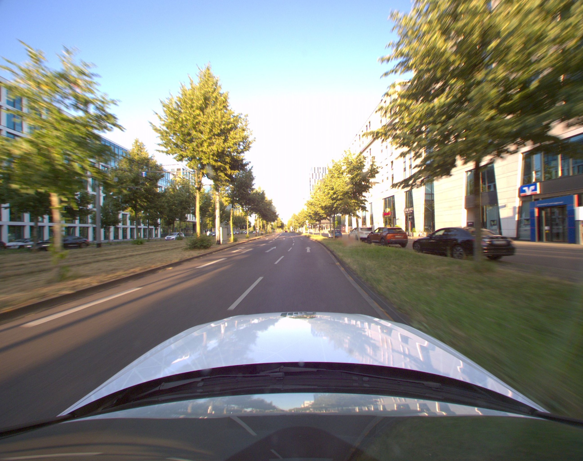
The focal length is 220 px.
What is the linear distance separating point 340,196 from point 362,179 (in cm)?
208

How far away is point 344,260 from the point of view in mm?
9597

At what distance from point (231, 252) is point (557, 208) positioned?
24567 millimetres

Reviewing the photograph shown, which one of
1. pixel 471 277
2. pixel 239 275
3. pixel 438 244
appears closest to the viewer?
pixel 471 277

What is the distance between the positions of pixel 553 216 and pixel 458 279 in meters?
20.4

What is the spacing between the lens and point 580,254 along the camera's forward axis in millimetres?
9713

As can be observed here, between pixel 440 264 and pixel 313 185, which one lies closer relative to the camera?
pixel 440 264

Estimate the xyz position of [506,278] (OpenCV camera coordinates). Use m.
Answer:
(5.28, 1.21, 5.45)

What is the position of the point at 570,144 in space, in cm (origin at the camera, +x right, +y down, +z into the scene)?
(605, -183, 480)

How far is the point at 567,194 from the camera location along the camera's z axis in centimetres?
1455

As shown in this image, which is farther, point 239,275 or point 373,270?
point 239,275

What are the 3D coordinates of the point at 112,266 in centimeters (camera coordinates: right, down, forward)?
(-710, 144, 847)

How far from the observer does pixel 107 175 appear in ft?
21.6

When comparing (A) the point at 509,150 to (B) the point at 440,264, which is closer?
(A) the point at 509,150

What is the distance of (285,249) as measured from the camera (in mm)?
17264

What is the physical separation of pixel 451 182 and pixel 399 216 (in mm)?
11915

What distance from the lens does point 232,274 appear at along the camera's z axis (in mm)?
7815

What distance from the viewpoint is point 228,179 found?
1491 cm

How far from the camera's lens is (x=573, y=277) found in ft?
17.4

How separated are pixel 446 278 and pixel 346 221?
63.2 metres

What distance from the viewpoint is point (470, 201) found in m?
22.2

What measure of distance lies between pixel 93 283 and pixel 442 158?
9506mm

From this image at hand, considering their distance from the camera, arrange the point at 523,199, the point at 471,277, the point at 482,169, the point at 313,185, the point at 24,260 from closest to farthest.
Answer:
the point at 482,169
the point at 471,277
the point at 24,260
the point at 523,199
the point at 313,185
